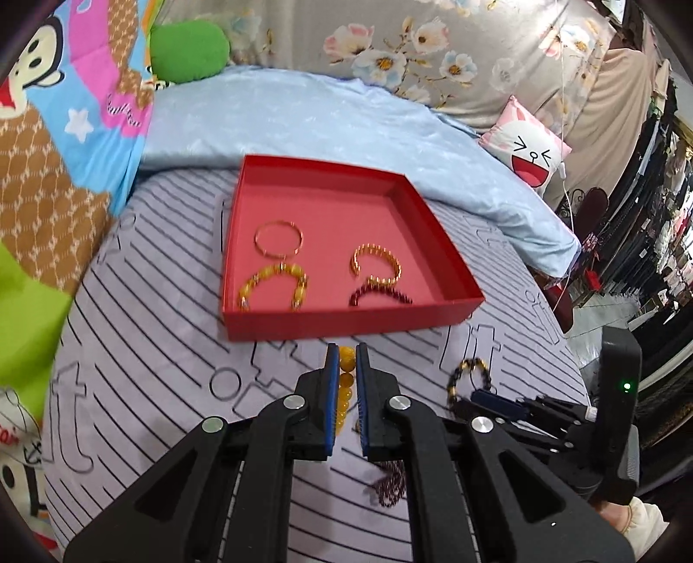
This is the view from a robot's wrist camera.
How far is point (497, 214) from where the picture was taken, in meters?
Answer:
around 0.498 meters
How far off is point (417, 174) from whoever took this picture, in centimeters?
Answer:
around 44.1 centimeters
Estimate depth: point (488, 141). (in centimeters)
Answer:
around 92.0 centimeters
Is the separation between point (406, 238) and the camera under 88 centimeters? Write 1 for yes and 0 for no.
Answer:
1
